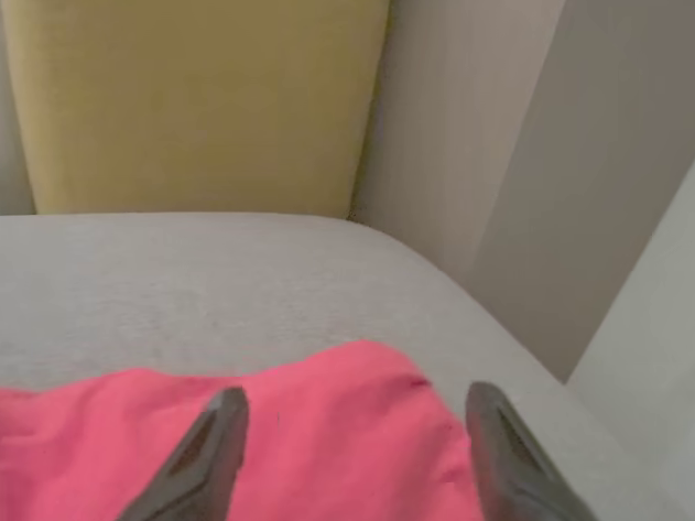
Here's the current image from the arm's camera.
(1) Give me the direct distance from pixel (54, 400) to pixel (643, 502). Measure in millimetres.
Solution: 267 mm
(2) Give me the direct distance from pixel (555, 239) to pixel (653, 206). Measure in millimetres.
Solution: 134 mm
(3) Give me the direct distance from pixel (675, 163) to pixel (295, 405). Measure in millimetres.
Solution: 518 mm
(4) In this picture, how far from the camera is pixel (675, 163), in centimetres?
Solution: 55 cm
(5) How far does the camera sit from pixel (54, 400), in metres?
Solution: 0.19 m
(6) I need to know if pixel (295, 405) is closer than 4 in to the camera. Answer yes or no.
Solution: no
